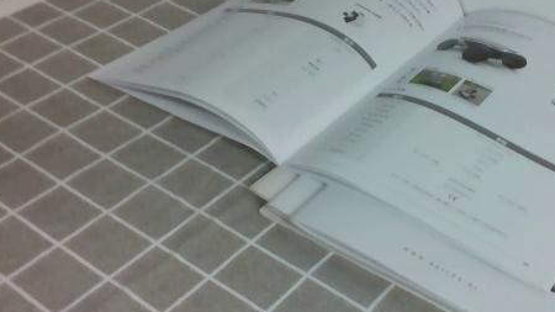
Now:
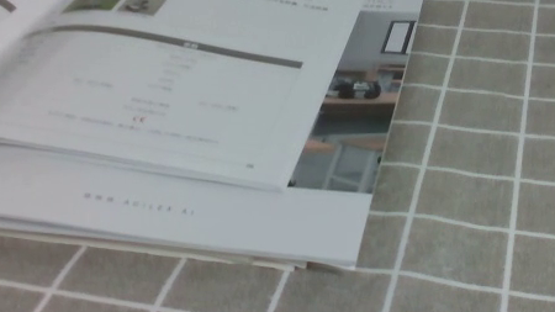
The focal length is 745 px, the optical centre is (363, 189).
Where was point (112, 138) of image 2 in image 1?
[430, 208]
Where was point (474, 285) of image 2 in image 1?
out of view
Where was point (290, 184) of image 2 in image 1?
[553, 289]
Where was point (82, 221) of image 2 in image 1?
[398, 268]
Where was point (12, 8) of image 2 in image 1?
[374, 66]
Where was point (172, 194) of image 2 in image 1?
[463, 267]
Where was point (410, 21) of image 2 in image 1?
out of view
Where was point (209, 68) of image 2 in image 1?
[511, 165]
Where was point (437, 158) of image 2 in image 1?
out of view
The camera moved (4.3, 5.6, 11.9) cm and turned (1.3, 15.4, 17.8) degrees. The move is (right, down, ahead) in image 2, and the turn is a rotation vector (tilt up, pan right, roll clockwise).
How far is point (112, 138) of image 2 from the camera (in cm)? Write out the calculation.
Match in image 1: (430, 208)
Lens distortion: small
Without the rotation = (430, 208) rotated by (-1.3, -15.4, -17.8) degrees = (237, 235)
Disparity in x = 237 − 112 = 125 px
Pixels from centre = 237 − 363 = -126 px
Depth = (focal length × move right − pixels from centre × move ahead) / disparity = (745 × 4.3 − (-126) × 11.9) / 125 = (3203.5 − (-1499.4)) / 125 = 4702.9 / 125 = 37.6 cm
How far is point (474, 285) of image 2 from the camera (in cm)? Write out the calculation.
Match in image 1: out of view, so can't triangulate
Estimated depth ≈ 33.1 cm
